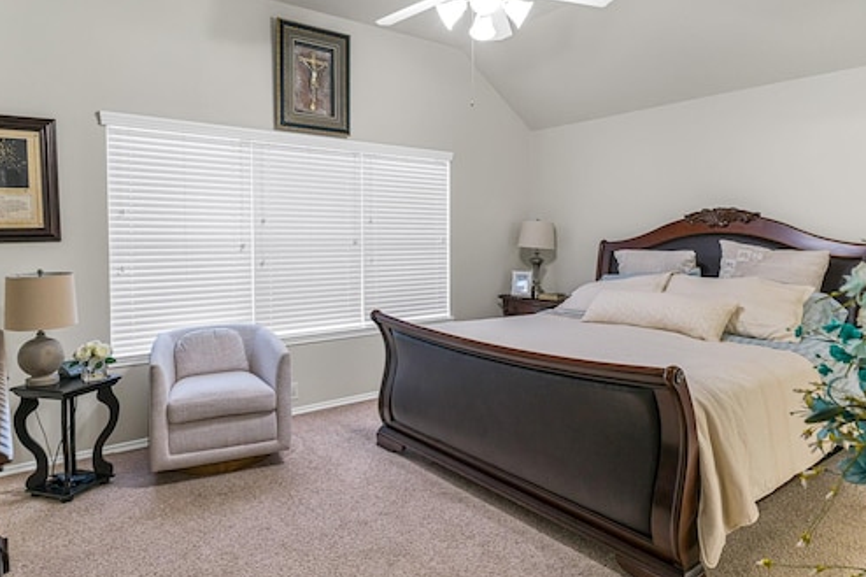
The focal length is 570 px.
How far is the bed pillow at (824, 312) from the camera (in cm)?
335.0
